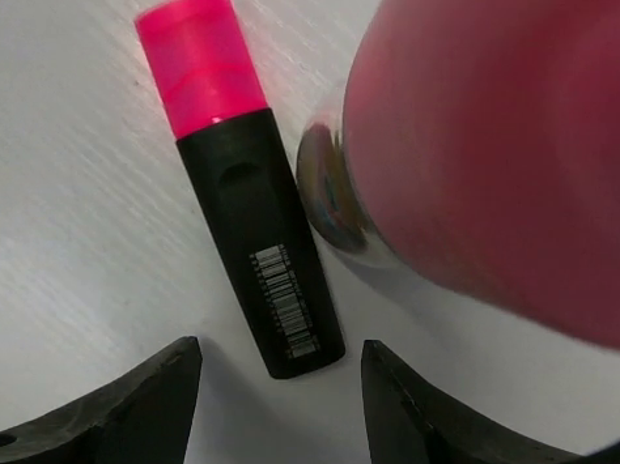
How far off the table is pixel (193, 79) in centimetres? Approx. 1.7 cm
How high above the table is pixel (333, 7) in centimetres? Approx. 0.0 cm
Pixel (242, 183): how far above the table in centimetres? Approx. 1.5 cm
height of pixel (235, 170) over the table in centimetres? Approx. 1.5 cm
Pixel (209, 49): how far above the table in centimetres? Approx. 1.7 cm
